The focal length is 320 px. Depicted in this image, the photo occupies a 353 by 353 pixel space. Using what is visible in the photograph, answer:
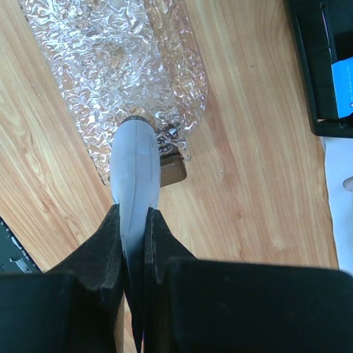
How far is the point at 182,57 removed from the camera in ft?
0.93

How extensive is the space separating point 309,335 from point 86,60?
216 millimetres

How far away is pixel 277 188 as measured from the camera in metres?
0.36

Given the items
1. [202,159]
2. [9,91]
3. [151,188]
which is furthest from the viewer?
[202,159]

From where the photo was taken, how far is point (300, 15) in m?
0.24

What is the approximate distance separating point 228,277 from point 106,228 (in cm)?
7.8

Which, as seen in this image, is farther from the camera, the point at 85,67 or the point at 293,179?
the point at 293,179

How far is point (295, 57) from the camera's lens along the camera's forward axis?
29.3 cm

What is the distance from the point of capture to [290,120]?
1.054ft

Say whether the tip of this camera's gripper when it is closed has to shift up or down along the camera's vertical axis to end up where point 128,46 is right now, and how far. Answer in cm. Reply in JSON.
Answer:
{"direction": "up", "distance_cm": 10.6}

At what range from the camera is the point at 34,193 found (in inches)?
13.33

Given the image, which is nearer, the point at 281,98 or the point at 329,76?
the point at 329,76

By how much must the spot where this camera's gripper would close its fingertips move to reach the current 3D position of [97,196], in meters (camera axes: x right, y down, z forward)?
(-0.062, 0.006, 0.201)

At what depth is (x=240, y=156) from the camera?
0.34m

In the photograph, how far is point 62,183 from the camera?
0.34 metres

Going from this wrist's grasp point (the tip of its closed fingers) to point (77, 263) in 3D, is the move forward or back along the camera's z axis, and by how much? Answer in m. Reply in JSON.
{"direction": "back", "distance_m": 0.069}

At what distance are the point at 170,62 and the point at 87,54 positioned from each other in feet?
0.31

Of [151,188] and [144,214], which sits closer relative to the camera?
[144,214]

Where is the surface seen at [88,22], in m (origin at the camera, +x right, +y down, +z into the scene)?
(-0.058, -0.101, 0.201)

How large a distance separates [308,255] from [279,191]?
0.341ft

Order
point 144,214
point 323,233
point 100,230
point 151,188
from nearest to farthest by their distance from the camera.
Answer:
1. point 100,230
2. point 144,214
3. point 151,188
4. point 323,233

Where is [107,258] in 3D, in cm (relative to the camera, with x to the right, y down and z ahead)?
(-1.8, 2.2, 8.2)

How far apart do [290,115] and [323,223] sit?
14.4 centimetres

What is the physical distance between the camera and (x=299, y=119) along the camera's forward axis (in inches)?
12.63

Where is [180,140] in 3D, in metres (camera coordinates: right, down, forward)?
(0.002, -0.029, 0.251)

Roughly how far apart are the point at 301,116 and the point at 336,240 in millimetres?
162

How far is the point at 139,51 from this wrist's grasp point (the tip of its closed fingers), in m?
0.12
